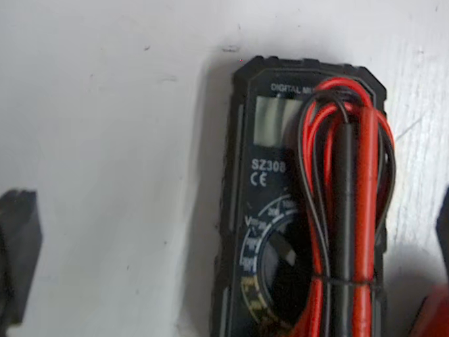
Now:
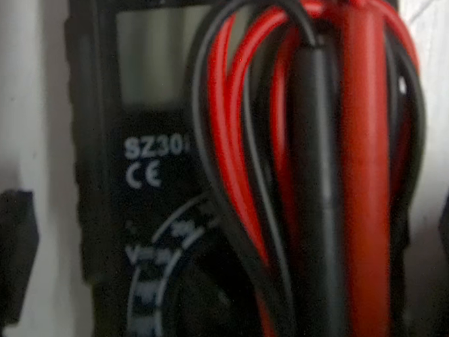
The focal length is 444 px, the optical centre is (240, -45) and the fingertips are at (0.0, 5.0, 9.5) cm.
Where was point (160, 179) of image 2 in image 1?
[266, 183]
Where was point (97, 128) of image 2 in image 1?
[241, 150]
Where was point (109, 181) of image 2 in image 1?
[243, 178]
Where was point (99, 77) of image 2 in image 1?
[246, 126]
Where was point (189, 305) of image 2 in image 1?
[270, 258]
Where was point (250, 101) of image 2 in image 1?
[316, 145]
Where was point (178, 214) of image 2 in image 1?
[272, 204]
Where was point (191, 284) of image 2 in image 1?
[273, 246]
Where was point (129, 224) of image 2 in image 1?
[248, 204]
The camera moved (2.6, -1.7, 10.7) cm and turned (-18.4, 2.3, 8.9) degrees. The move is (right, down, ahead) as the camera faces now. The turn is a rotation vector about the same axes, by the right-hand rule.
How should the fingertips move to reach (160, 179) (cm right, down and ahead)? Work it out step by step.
Same point in image 1: (266, 183)
Lens distortion: small
Without the rotation = (266, 183) rotated by (18.4, -2.3, -8.9) degrees = (267, 19)
Shift in y = 19 - 179 = -160 px
Pixels from centre = 19 - (-45) = 64 px
Depth = (focal length × move down - pixels from centre × move ahead) / shift = (444 × (-1.7) - 64 × 10.7) / (-160) = (-754.8 - 684.8) / (-160) = -1439.6 / (-160) = 9.0 cm
Right of the camera ≈ -1.6 cm
Down from the camera ≈ 4.3 cm
Offset = (right, down, depth) - fingertips = (-1.6, 4.3, 9.0) - (0.0, 5.0, 9.5) = (-1.6, -0.7, -0.5) cm
Between the fingers? yes
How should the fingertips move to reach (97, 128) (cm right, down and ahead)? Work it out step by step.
Same point in image 1: (241, 150)
Lens distortion: small
Without the rotation = (241, 150) rotated by (18.4, -2.3, -8.9) degrees = (241, -4)
Shift in x = 241 - 97 = 144 px
Pixels from centre = 241 - 240 = 1 px
Depth = (focal length × move right - pixels from centre × move ahead) / shift = (444 × 2.6 - 1 × 10.7) / 144 = (1154.4 - 10.7) / 144 = 1143.7 / 144 = 7.9 cm
Right of the camera ≈ -2.5 cm
Down from the camera ≈ 2.9 cm
Offset = (right, down, depth) - fingertips = (-2.5, 2.9, 7.9) - (0.0, 5.0, 9.5) = (-2.5, -2.1, -1.6) cm
Between the fingers? no
